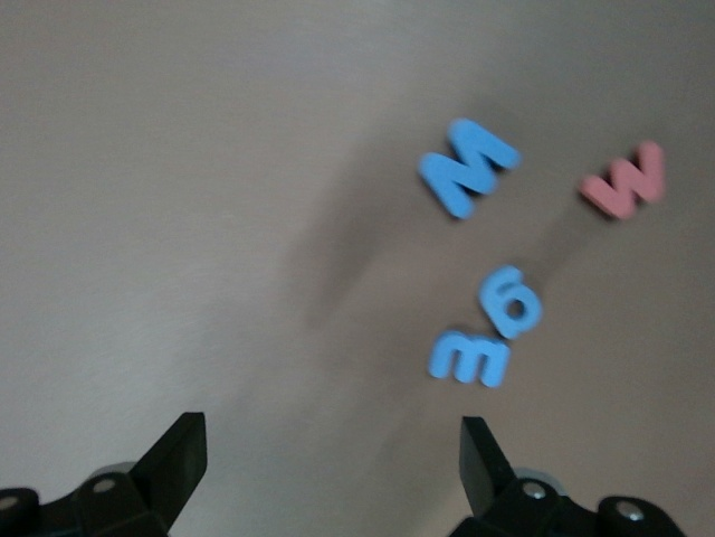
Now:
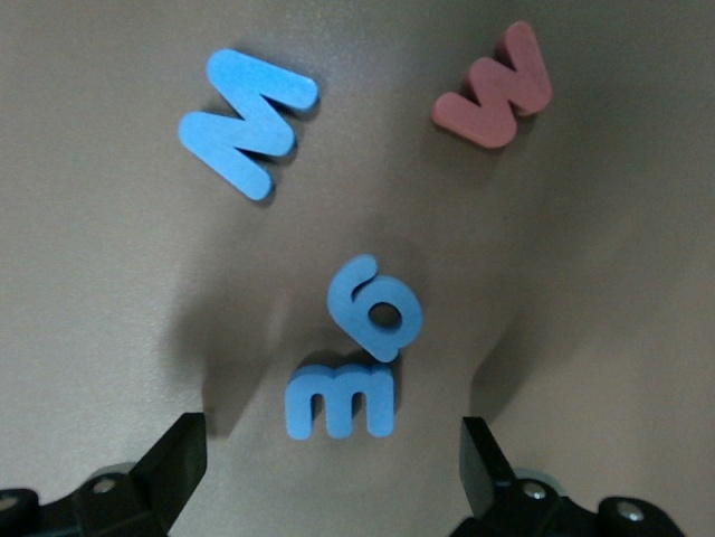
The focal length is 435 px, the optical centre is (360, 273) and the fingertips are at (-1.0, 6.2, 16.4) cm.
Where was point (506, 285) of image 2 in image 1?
[599, 307]
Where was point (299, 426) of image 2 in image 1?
[438, 369]
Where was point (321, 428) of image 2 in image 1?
[452, 373]
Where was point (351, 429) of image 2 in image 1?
[472, 377]
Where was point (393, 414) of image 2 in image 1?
[504, 374]
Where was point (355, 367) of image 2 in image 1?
[486, 338]
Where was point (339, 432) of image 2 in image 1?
[463, 378]
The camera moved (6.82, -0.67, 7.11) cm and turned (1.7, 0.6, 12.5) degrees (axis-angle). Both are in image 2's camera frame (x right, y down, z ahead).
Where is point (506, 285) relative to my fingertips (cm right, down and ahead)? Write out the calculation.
In image 1: (599, 307)
Lens distortion: small
With the camera's turn undone = (599, 307) rotated by (-1.7, -0.6, -12.5) degrees = (596, 268)
Disparity in x = 596 - 506 = 90 px
Pixels from centre = 596 - 360 = 236 px
Depth = (focal length * move right - pixels from centre * move ahead) / disparity = (435 * 6.82 - 236 * 7.11) / 90 = (2966.7 - 1677.96) / 90 = 1288.74 / 90 = 14.3 cm
Right of the camera = (x - centre x) * depth / focal length = (506 - 360) * 14.3 / 435 = 4.8 cm
Down from the camera = (y - centre y) * depth / focal length = (285 - 273) * 14.3 / 435 = 0.4 cm
Offset = (right, down, depth) - fingertips = (4.8, 0.4, 14.3) - (-1.0, 6.2, 16.4) = (5.8, -5.8, -2.1) cm
Between the fingers? no
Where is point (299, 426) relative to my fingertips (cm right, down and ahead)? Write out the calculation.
In image 1: (438, 369)
Lens distortion: small
With the camera's turn undone = (438, 369) rotated by (-1.7, -0.6, -12.5) degrees = (454, 364)
Disparity in x = 454 - 299 = 155 px
Pixels from centre = 454 - 360 = 94 px
Depth = (focal length * move right - pixels from centre * move ahead) / disparity = (435 * 6.82 - 94 * 7.11) / 155 = (2966.7 - 668.34) / 155 = 2298.36 / 155 = 14.8 cm
Right of the camera = (x - centre x) * depth / focal length = (299 - 360) * 14.8 / 435 = -2.1 cm
Down from the camera = (y - centre y) * depth / focal length = (426 - 273) * 14.8 / 435 = 5.2 cm
Offset = (right, down, depth) - fingertips = (-2.1, 5.2, 14.8) - (-1.0, 6.2, 16.4) = (-1.1, -1.0, -1.6) cm
Between the fingers? maybe
